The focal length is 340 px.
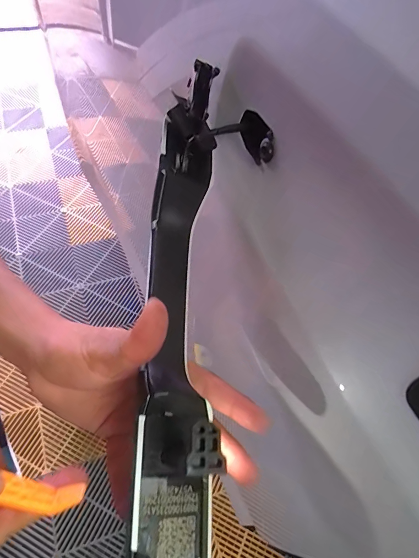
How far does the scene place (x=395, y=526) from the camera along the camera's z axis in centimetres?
19.3

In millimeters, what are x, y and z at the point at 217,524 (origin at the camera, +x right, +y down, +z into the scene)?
(22, 668, 893)

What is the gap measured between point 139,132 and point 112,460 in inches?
38.13

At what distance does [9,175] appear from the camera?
5.077 ft

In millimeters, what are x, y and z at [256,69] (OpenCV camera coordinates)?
(27, -125, 218)

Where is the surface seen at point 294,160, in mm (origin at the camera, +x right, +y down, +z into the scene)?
(49, -69, 211)

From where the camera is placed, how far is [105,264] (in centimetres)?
130.2

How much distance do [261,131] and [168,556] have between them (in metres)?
0.251

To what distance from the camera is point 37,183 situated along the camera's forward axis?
4.935 feet

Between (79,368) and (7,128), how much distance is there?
1917 mm

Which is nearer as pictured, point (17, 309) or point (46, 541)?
point (17, 309)

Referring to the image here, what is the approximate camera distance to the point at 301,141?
20.3 centimetres

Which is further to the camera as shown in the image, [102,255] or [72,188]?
[72,188]

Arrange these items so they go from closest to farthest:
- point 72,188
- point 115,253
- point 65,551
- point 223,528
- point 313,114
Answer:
point 313,114, point 65,551, point 223,528, point 115,253, point 72,188

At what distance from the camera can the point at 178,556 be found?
16.2 centimetres

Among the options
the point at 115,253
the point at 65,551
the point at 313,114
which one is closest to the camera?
the point at 313,114

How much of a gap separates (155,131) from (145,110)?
0.063 meters

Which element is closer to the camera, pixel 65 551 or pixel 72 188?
pixel 65 551

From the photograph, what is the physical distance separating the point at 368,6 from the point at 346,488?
0.273 metres

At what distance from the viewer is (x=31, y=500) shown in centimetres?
14.9

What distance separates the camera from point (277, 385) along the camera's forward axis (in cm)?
26.8

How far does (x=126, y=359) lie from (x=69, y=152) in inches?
68.35

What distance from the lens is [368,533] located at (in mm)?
212
